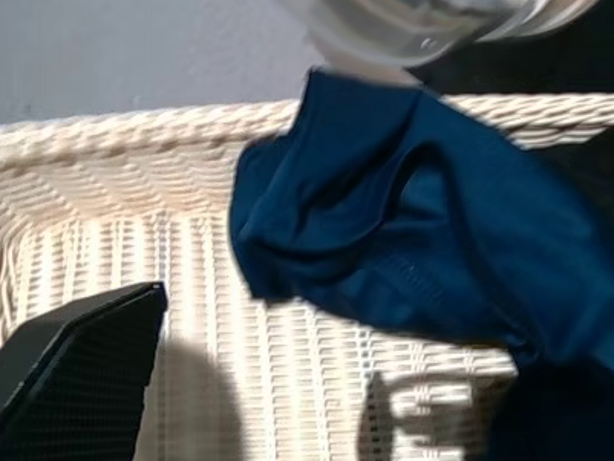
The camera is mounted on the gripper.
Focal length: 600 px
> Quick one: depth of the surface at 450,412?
It's about 292 millimeters away.
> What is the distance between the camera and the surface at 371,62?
About 399 millimeters from the camera.
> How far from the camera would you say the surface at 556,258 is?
224 millimeters from the camera.
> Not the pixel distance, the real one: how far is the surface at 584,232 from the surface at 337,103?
Somewhere around 114 millimeters.
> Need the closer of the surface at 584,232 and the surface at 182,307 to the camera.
The surface at 584,232 is closest.
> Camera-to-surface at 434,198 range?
Depth: 247 millimeters.
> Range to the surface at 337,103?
Somewhere near 256 millimeters.
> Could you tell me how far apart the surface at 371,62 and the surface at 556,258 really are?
I'd say 221 millimeters.
